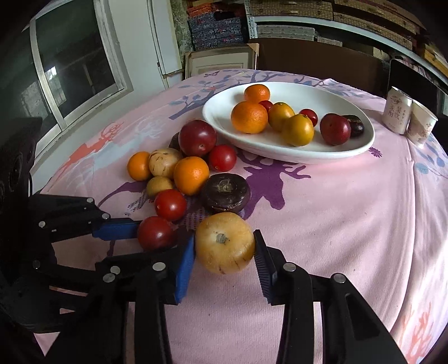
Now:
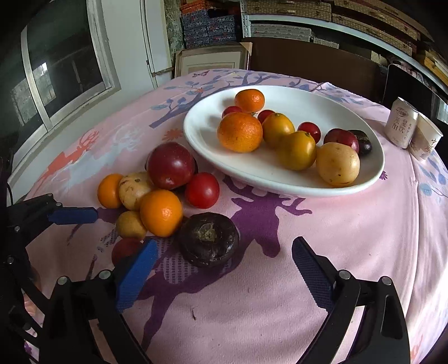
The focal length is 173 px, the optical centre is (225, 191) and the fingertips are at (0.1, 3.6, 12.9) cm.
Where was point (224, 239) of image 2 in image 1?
[238, 190]
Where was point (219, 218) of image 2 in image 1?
[234, 176]
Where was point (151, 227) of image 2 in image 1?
[182, 185]
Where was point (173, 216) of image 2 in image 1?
[202, 176]
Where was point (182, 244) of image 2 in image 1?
[204, 197]
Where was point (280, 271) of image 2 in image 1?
[285, 220]
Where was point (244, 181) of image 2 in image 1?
[254, 151]
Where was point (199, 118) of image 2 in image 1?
[215, 108]
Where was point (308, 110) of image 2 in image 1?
[309, 101]
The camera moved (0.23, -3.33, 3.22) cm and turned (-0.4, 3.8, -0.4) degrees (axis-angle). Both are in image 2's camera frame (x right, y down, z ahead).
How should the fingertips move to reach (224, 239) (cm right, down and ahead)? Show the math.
In image 1: (238, 190)
Lens distortion: small
Corrected for the turn = (238, 190) rotated by (0.4, -3.8, 0.4) degrees = (227, 189)
Disparity in y = 189 - 239 = -50 px
Pixels from centre = 189 - 191 = -2 px
Depth = (focal length · move down - pixels from centre · move ahead) / disparity = (173 · (-3.33) - (-2) · 3.22) / (-50) = (-576.09 - (-6.44)) / (-50) = -569.65 / (-50) = 11.4 cm
Right of the camera = (x - centre x) · depth / focal length = (224 - 225) · 11.4 / 173 = -0.1 cm
Down from the camera = (y - centre y) · depth / focal length = (239 - 191) · 11.4 / 173 = 3.2 cm
From the fingertips = (right, down, depth) - fingertips = (-0.1, 3.2, 11.4) - (0.1, 3.6, 12.9) = (-0.2, -0.4, -1.5) cm
Would closing now pinch that exact spot? yes
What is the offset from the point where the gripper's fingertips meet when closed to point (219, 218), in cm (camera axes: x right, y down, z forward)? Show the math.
In image 1: (234, 176)
Lens distortion: small
Corrected for the turn = (234, 176) rotated by (0.4, -3.8, 0.4) degrees = (223, 175)
Disparity in y = 175 - 218 = -43 px
Pixels from centre = 175 - 191 = -16 px
Depth = (focal length · move down - pixels from centre · move ahead) / disparity = (173 · (-3.33) - (-16) · 3.22) / (-43) = (-576.09 - (-51.52)) / (-43) = -524.57 / (-43) = 12.2 cm
Right of the camera = (x - centre x) · depth / focal length = (219 - 225) · 12.2 / 173 = -0.4 cm
Down from the camera = (y - centre y) · depth / focal length = (218 - 191) · 12.2 / 173 = 1.9 cm
From the fingertips = (right, down, depth) - fingertips = (-0.4, 1.9, 12.2) - (0.1, 3.6, 12.9) = (-0.5, -1.7, -0.7) cm
Would closing now pinch that exact spot? no
